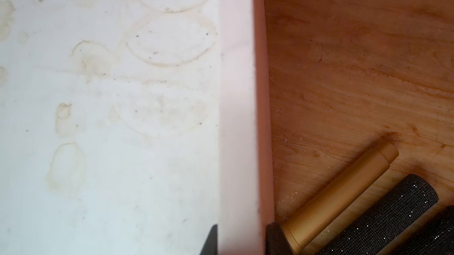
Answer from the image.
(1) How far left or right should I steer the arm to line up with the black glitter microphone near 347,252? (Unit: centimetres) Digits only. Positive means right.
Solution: 12.9
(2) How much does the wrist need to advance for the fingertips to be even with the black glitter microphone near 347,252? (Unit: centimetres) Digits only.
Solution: 12.7
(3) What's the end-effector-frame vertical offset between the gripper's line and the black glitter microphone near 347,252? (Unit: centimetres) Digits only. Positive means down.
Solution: 20.3
